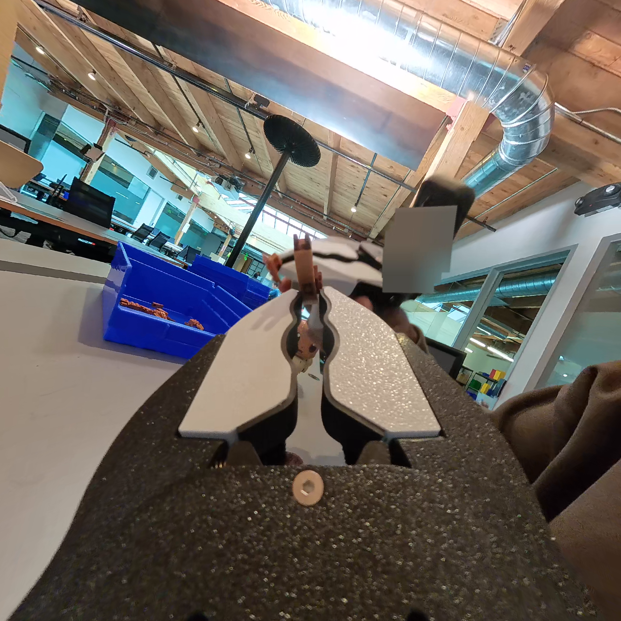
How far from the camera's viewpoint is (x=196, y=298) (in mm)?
642

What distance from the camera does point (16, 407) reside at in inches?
7.22

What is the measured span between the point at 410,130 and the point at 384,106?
0.293 metres

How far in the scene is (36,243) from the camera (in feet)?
6.166

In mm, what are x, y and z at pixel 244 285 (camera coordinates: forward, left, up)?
(1025, 262, 100)

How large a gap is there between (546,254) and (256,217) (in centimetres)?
254.4

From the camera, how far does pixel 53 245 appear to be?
188.5cm

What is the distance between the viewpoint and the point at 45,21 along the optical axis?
439.8 cm

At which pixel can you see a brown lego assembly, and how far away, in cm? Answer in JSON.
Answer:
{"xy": [305, 262], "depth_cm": 11.5}

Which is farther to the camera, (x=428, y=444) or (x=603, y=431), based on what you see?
(x=603, y=431)

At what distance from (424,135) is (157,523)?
268.6 cm

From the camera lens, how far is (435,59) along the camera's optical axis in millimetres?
1534

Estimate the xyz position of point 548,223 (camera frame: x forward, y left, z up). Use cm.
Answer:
(251.0, -229.2, 84.0)

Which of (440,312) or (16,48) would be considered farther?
(16,48)

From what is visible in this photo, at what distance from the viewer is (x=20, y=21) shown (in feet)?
14.283

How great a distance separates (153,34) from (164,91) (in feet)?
11.943

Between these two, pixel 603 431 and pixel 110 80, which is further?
pixel 110 80

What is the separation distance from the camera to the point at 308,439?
0.351 m
